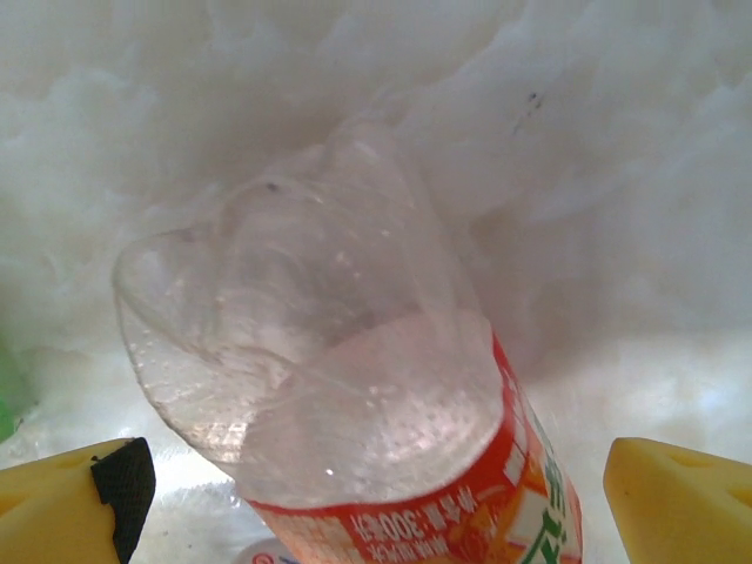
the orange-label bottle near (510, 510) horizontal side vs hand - right
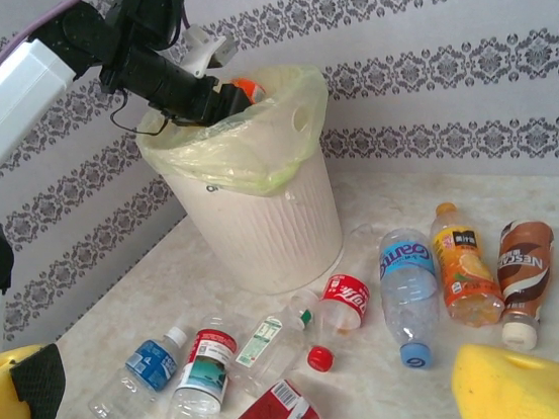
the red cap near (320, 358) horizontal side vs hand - right
